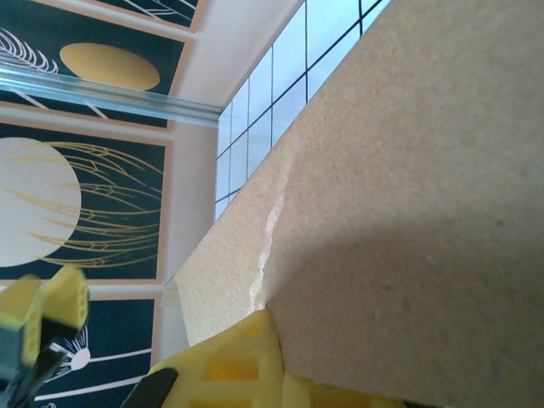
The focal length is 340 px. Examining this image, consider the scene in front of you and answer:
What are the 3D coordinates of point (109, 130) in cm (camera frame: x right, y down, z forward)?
(-36.2, -17.2, 74.3)

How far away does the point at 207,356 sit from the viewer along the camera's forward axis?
0.225 ft

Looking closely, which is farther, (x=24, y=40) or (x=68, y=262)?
(x=68, y=262)

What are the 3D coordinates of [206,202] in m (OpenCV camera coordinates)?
(-0.155, -0.012, 0.807)

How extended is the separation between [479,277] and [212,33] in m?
0.595

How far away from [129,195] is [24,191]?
0.644 feet

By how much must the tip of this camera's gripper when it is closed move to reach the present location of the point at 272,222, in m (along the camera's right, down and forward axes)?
(-0.002, -0.030, 0.001)

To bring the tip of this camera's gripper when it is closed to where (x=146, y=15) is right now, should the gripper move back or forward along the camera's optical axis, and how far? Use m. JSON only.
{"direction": "forward", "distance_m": 0.417}

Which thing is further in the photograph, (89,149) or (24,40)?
(89,149)

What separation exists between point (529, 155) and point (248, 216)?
0.247 ft

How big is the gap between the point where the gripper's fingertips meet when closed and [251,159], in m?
0.474

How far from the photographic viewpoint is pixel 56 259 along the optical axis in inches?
26.49

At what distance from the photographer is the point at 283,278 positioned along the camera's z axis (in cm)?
8.5

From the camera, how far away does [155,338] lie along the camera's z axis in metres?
0.723

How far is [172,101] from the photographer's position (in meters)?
0.778

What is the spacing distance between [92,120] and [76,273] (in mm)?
505

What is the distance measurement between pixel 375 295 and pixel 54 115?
2.709 ft

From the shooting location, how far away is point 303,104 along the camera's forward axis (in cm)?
40.2

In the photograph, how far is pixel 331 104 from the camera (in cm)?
7.4

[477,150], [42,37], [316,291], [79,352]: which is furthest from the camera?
[79,352]

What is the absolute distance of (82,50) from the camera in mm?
601

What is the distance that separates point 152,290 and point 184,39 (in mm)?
509

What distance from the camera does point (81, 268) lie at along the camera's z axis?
2.256 feet

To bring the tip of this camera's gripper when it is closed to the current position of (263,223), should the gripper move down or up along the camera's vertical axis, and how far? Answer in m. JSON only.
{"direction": "up", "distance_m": 0.030}

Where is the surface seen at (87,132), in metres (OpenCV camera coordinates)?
(-0.400, -0.164, 0.725)

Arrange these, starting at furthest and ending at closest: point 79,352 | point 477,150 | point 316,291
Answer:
point 79,352 > point 316,291 > point 477,150

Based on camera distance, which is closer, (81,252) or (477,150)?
(477,150)
